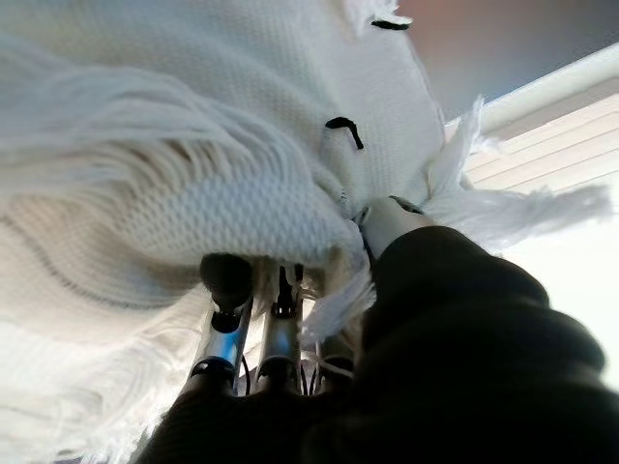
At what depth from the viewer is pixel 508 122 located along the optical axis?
44.97 inches
